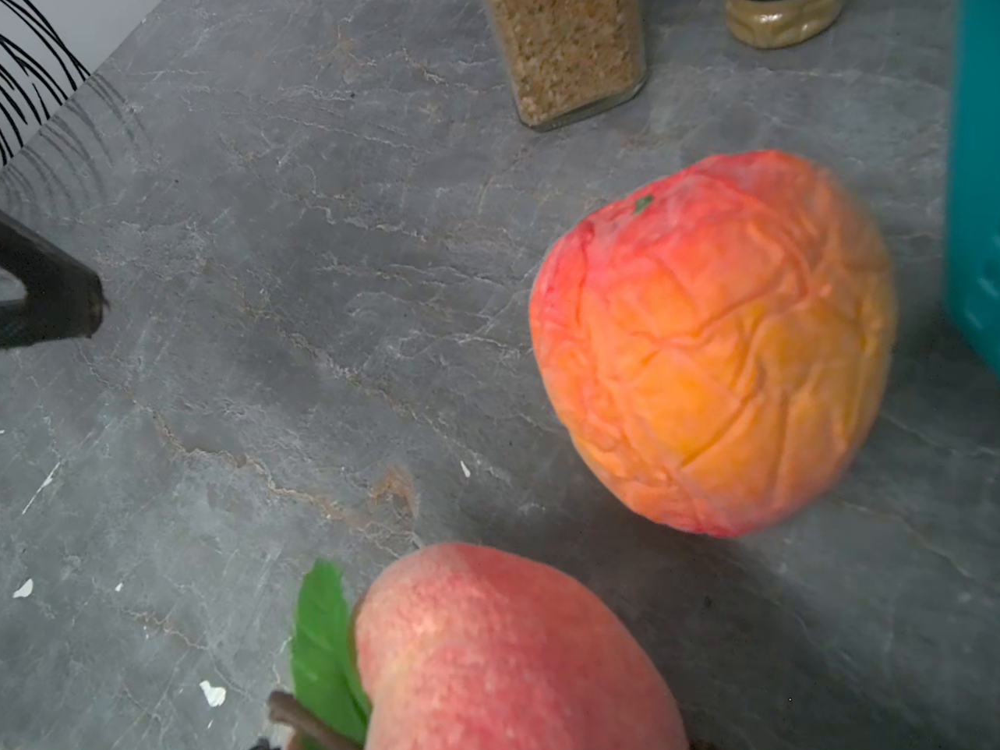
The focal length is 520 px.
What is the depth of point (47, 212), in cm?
35.5
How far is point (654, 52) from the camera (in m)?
0.207
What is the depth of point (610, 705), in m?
0.077
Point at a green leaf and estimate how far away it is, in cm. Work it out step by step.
Pixel: (326, 679)
Edge pixels: (305, 575), (339, 731)
Apparent size = √((339 − 305)² + (731 − 575)²) = 160 px
Real size ≈ 3.0 cm
Distance = focal length × real size / apparent size = 520 × 3.0 / 160 = 9.8 cm
